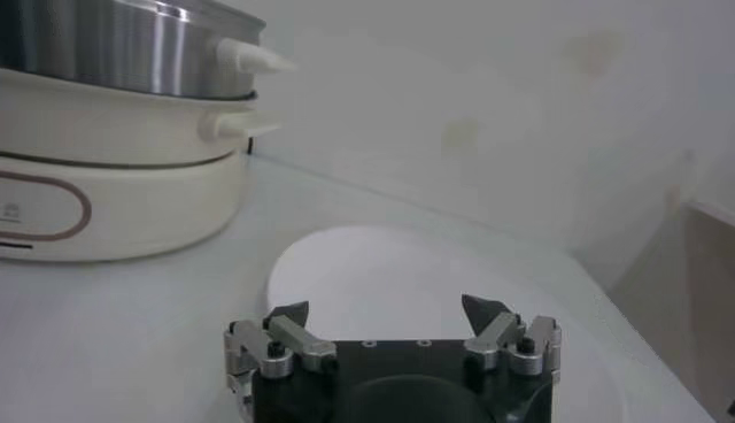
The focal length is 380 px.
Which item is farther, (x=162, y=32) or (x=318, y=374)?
(x=162, y=32)

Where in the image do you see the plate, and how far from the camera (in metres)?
[379, 259], 0.436 metres

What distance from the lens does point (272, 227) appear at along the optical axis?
1.531ft

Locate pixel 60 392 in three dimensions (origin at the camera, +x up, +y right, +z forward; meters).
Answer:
(-0.100, -0.179, 0.216)

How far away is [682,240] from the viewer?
64.0 centimetres

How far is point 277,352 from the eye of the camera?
14.6cm

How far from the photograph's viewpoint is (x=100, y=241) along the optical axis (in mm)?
299

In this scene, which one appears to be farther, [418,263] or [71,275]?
[418,263]

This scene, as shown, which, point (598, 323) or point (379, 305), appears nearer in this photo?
point (379, 305)

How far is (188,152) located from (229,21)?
114 millimetres

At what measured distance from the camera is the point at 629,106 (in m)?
0.582

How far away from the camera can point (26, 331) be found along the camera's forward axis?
0.246m

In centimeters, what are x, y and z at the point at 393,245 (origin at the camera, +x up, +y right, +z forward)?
(-3.2, 2.8, 45.9)

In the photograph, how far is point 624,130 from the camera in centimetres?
59.5

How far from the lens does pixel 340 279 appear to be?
1.261ft

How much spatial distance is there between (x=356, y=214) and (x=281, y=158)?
211 mm

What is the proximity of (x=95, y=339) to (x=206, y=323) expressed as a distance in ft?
0.231

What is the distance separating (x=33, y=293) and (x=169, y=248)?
0.099 meters
